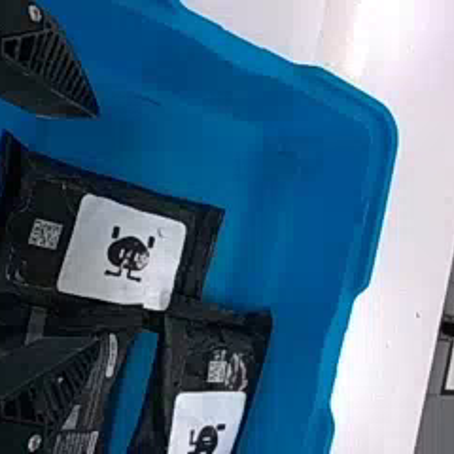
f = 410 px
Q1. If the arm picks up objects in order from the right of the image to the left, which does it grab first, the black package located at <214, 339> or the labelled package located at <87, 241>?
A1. the black package

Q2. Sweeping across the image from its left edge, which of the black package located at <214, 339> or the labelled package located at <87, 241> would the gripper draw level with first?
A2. the labelled package

